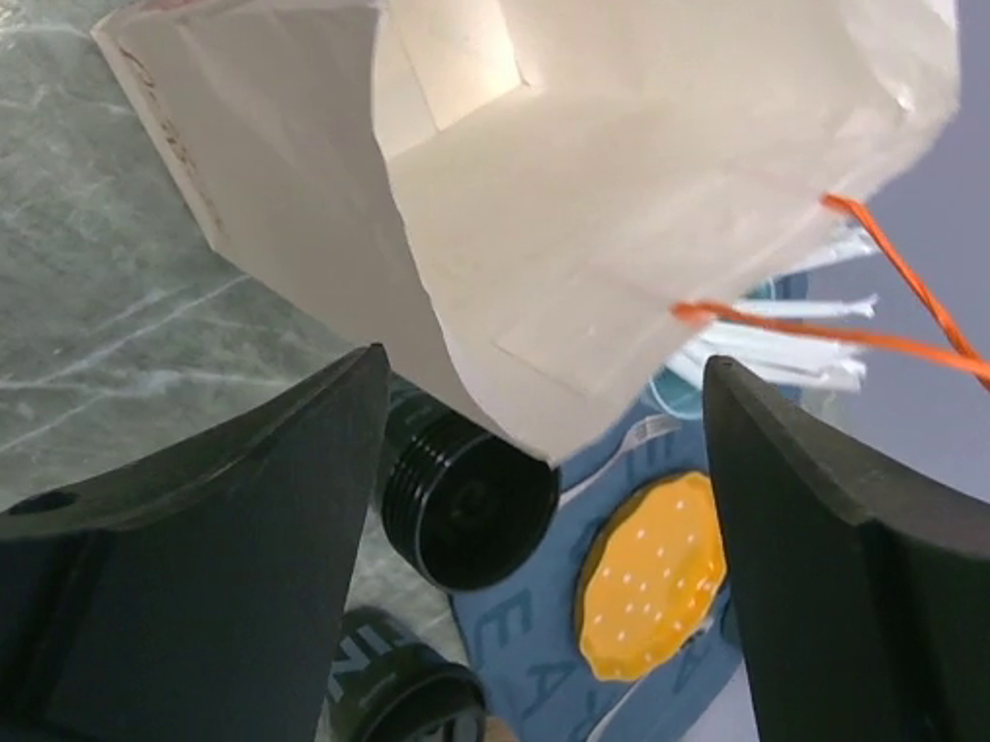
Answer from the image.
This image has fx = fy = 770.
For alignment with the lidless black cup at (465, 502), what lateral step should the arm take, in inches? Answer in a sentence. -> The sideways correction needed to align the end effector with the lidless black cup at (465, 502) is 2.2 inches left.
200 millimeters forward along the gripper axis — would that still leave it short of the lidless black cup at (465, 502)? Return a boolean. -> false
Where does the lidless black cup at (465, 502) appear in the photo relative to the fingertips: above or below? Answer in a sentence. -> The lidless black cup at (465, 502) appears below the fingertips in the photo.
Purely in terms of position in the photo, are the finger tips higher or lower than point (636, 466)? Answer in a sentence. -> The finger tips are higher in the photo.
